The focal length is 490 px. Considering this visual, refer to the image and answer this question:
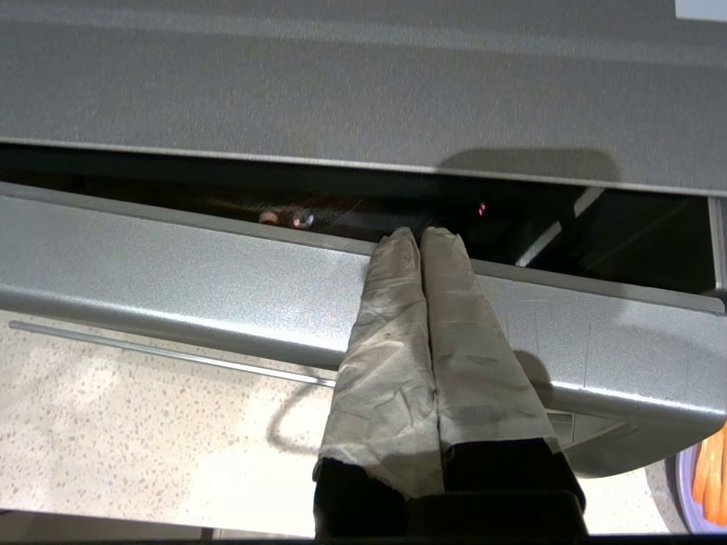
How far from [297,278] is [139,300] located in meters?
0.040

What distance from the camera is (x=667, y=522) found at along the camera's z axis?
34.9 cm

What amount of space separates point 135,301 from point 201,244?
22 millimetres

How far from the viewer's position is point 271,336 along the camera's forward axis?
121 millimetres

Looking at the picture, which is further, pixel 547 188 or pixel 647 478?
pixel 647 478

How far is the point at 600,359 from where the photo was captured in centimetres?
11.9

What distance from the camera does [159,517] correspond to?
1.156 ft

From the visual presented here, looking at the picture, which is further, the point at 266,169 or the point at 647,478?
the point at 647,478

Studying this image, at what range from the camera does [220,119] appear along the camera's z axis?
4.87 inches

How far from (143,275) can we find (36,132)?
0.043 meters

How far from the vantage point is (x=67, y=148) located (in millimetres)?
122

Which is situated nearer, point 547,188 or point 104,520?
point 547,188

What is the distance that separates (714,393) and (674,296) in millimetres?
25

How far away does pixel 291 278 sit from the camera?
124 mm

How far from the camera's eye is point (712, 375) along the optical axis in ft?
0.388

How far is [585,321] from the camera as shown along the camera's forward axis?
121mm

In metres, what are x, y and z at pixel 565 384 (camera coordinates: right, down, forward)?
(0.049, 0.027, 0.118)

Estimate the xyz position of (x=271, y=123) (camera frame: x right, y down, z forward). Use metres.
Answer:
(-0.023, -0.037, 0.124)

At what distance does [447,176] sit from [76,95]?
95mm

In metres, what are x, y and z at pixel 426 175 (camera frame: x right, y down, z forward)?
(0.016, -0.024, 0.125)

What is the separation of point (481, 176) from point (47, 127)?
0.353ft
